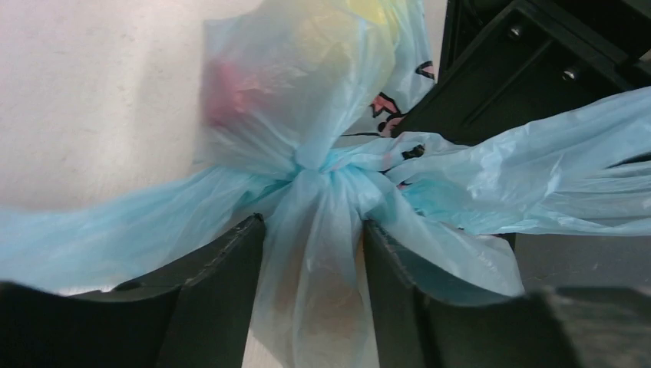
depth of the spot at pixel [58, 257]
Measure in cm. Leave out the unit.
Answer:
19.9
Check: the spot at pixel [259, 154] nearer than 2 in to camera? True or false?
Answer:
false
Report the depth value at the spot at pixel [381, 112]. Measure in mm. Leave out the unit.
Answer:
195
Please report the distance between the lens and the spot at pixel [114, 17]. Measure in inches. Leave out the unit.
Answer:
9.0
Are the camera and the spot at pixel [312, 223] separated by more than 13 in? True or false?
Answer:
false
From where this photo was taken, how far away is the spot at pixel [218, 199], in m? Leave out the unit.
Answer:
0.169
